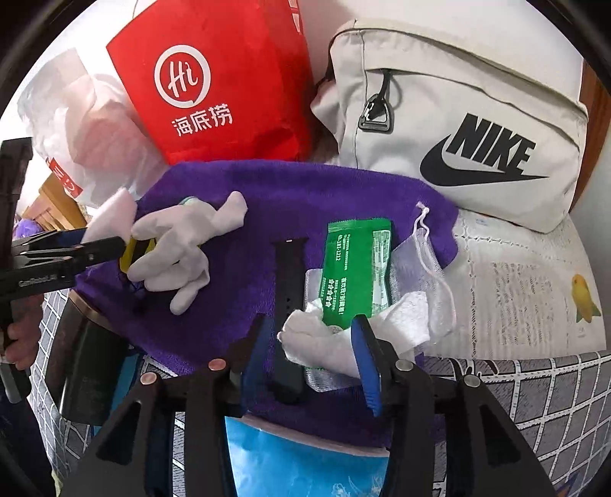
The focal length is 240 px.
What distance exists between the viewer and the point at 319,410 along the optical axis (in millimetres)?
123

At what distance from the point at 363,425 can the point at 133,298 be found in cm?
23.9

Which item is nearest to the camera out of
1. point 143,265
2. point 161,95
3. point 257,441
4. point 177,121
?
point 257,441

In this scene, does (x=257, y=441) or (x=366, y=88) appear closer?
(x=257, y=441)

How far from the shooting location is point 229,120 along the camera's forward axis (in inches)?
8.69

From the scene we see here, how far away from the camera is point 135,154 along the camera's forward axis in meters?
0.27

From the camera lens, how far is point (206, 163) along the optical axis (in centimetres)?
26.0

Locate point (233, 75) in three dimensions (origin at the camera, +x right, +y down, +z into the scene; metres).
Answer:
(-0.077, -0.185, 0.173)

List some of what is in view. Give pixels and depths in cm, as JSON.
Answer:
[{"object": "crumpled tissue", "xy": [306, 346], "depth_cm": 12.9}, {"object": "black strap", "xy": [288, 291], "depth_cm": 17.9}, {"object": "green packet", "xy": [355, 268], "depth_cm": 16.9}]

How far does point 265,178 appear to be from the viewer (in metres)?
0.24

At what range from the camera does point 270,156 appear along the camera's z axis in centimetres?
25.6

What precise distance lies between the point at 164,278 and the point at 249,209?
0.369 ft

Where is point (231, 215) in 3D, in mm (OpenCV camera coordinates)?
(-73, -41, 207)

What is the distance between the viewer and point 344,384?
12.7cm

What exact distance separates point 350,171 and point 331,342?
15.5 cm

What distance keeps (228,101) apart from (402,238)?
22.3cm

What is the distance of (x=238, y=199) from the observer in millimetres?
219

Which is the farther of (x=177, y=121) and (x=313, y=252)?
(x=177, y=121)
